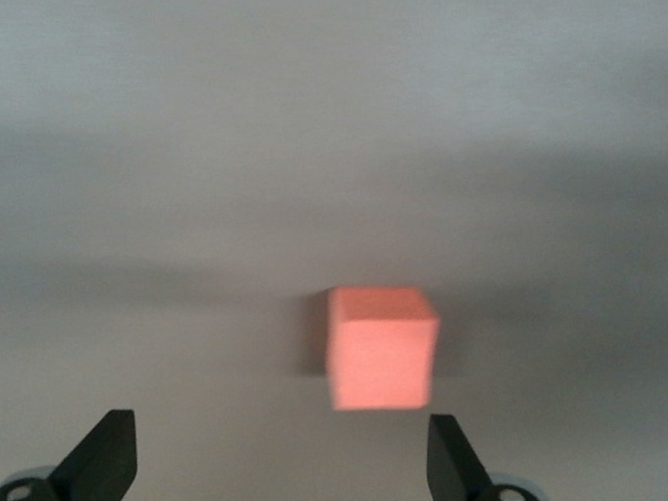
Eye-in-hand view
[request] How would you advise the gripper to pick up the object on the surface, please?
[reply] Centre it, then grip opposite sides gently
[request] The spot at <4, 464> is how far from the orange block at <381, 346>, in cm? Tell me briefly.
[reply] Approximately 31.5 centimetres.
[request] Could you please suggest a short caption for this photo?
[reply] Block near an open gripper
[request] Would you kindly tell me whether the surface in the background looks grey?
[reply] Yes, the surface looks grey.
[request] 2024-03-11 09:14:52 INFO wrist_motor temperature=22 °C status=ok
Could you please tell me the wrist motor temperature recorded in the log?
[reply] 22 °C
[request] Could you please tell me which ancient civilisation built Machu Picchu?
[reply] The Inca
